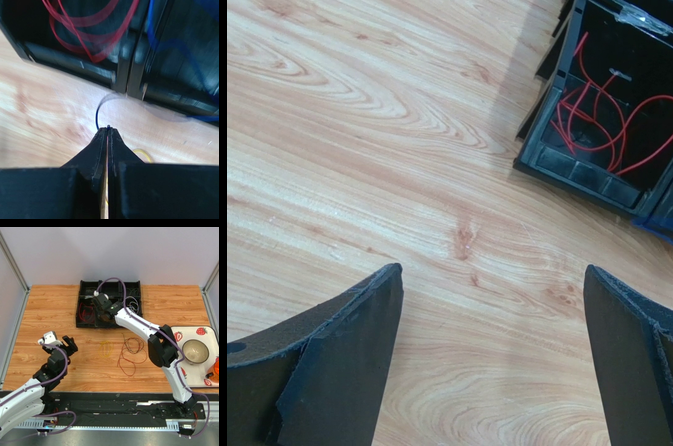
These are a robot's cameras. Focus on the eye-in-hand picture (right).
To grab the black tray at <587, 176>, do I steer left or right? Hmm, right.
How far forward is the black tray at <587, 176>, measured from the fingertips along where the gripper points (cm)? That'd be 15.5cm.
